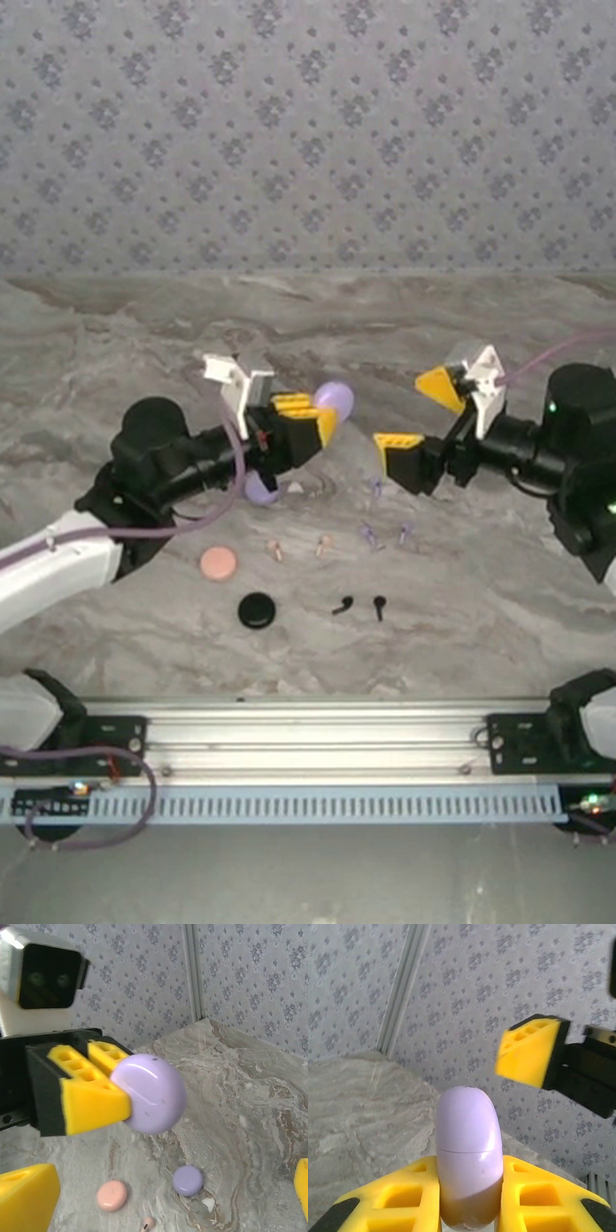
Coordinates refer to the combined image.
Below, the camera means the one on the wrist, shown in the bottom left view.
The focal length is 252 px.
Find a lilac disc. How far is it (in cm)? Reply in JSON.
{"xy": [187, 1179], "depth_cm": 40.0}
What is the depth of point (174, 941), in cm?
78.6
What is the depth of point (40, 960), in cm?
14.4
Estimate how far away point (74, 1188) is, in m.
0.441
